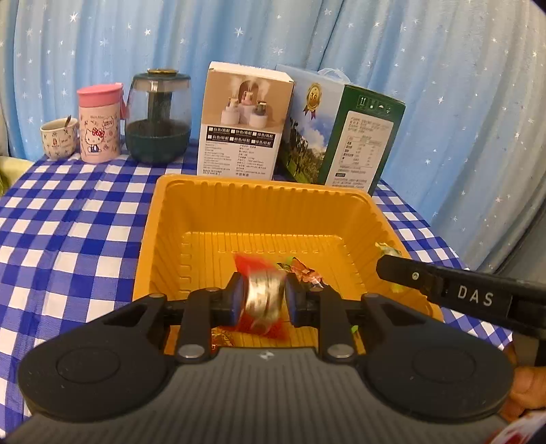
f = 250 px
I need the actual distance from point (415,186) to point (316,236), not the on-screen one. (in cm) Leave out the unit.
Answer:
62.4
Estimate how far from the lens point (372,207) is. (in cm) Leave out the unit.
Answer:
31.3
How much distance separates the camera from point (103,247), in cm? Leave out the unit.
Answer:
25.1
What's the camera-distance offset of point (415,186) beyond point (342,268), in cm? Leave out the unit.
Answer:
45.8
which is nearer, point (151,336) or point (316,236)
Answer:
point (151,336)
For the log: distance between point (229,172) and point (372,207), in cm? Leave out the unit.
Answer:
23.9
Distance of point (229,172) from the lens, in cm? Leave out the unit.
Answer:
42.7
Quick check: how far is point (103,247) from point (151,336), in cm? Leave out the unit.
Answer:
23.7
